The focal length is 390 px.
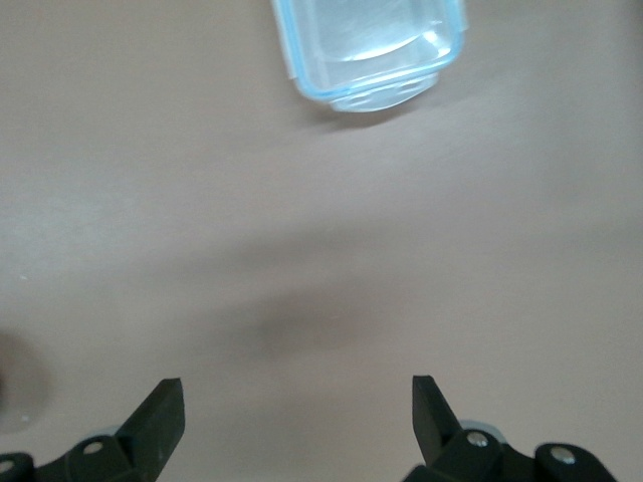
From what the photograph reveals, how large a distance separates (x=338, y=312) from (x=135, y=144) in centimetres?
27.4

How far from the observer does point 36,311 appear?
44.4 centimetres

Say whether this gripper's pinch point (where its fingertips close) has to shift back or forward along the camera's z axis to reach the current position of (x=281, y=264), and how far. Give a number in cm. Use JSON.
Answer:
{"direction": "forward", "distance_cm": 24.3}

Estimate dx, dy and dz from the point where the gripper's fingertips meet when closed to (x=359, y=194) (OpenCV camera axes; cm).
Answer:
(4.6, -10.8, 22.3)

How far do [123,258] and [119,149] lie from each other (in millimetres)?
117

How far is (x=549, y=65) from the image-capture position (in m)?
0.351

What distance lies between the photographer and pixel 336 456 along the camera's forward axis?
43.8cm

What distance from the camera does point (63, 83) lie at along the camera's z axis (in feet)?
1.304

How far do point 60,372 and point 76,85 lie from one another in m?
0.325

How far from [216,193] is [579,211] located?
358 mm

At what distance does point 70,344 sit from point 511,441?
0.506m

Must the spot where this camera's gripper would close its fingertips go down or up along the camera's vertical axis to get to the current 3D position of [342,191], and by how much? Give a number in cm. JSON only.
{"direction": "up", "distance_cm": 11.1}

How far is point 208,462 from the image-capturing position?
45.5 centimetres

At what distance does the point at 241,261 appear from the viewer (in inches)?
16.15

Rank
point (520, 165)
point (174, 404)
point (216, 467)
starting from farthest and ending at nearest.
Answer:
point (216, 467) > point (520, 165) > point (174, 404)

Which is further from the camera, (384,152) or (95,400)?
(95,400)

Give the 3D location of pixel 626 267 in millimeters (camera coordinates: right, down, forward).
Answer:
(294, 24, 374)

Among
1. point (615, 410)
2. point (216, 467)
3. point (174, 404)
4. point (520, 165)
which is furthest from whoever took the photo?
point (216, 467)

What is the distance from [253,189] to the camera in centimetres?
39.6

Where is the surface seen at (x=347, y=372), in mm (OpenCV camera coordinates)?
(25, 140, 419)

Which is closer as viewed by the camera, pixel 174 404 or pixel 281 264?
pixel 174 404

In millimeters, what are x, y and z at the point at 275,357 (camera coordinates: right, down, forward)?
(-53, 126, 425)

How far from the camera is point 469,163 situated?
14.65 inches

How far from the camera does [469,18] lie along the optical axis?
35.2cm

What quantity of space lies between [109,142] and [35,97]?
9.0 cm

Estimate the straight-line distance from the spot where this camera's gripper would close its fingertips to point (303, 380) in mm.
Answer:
278
